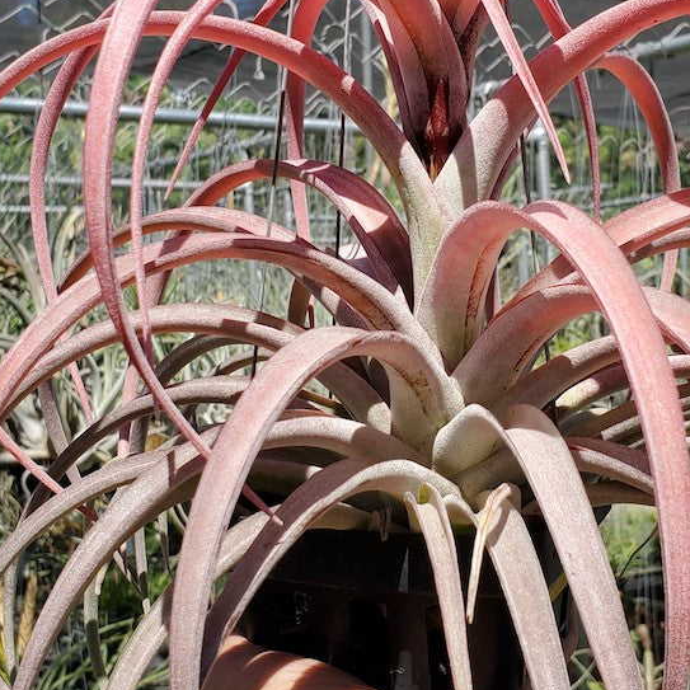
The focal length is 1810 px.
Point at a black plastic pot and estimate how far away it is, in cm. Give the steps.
Pixel: (386, 620)
Endpoints: (271, 576), (524, 670)
Size in the image = √((524 − 271)² + (670 − 576)²) = 270 px
True size ≈ 7.9 cm
Distance = focal length × true size / size in the image = 1810 × 7.9 / 270 = 53.0 cm
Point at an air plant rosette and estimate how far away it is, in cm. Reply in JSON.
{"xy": [465, 348], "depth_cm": 51.9}
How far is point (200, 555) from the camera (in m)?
0.421
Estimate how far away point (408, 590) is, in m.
0.514
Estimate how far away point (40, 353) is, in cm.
48.6
